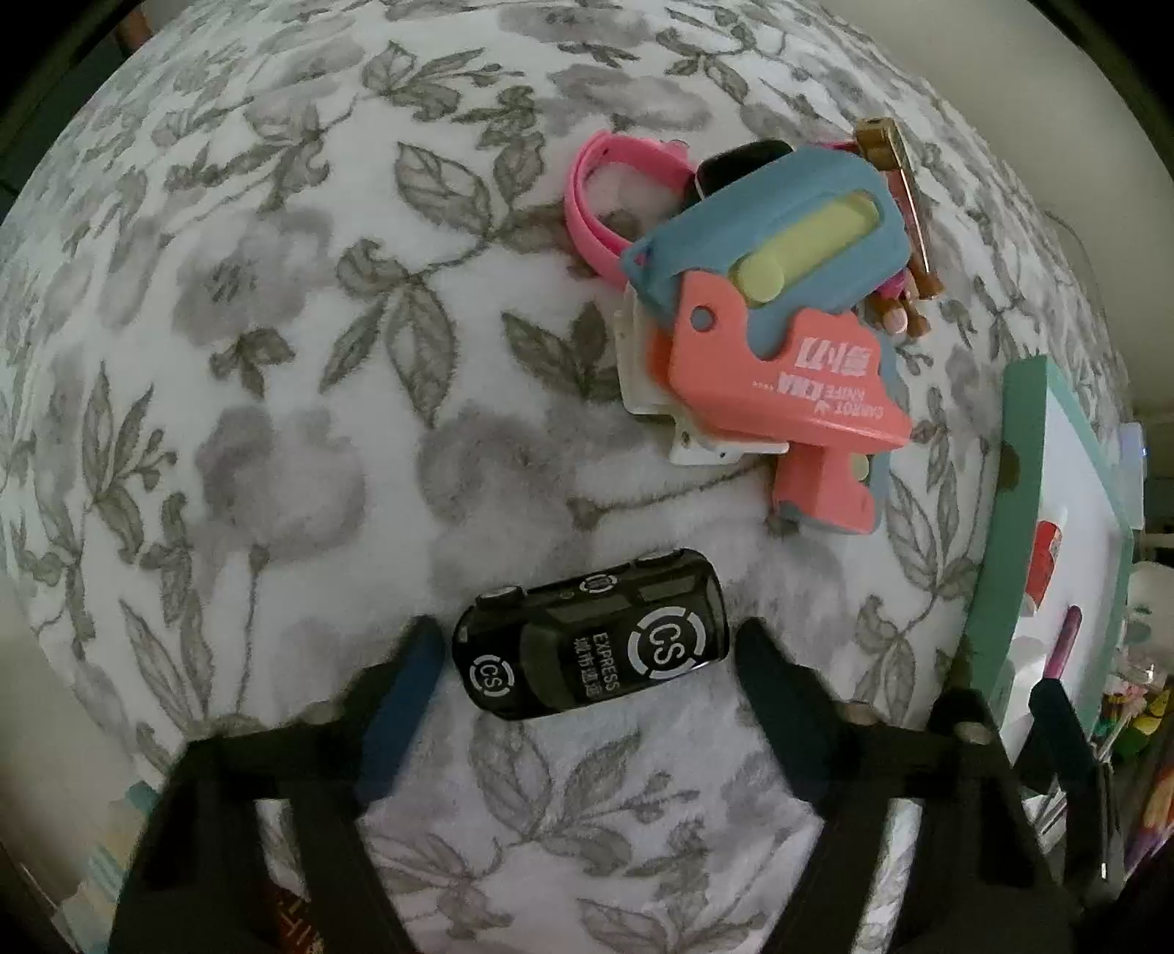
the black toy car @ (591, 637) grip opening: 3.2 cm
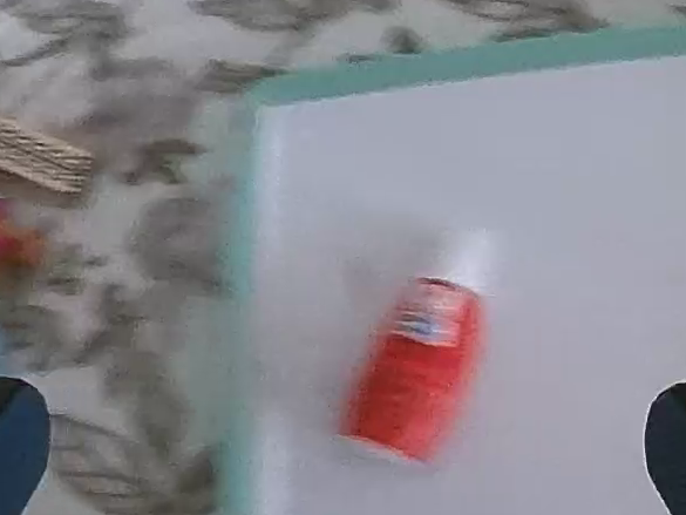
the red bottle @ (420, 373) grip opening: 2.8 cm
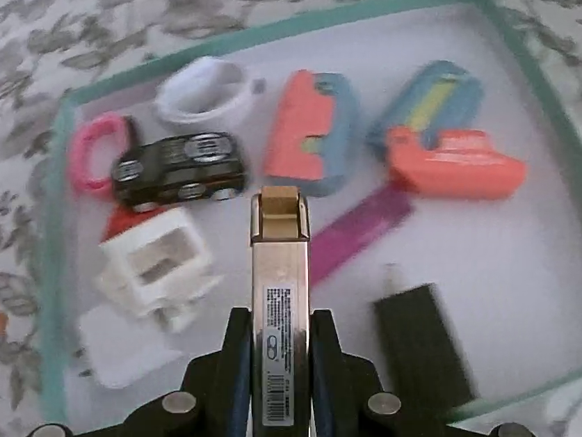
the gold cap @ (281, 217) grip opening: 1.5 cm
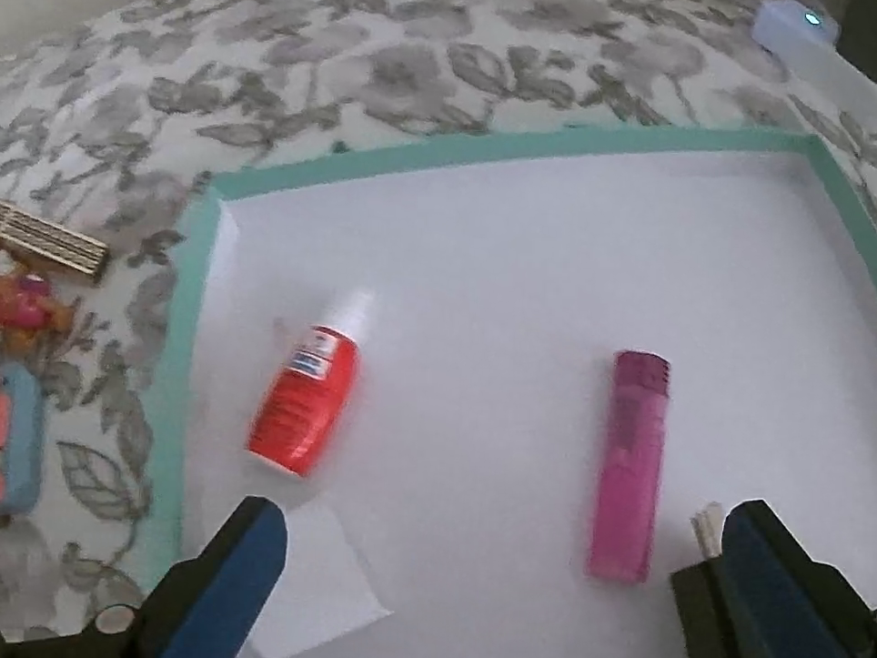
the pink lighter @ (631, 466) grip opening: 2.1 cm
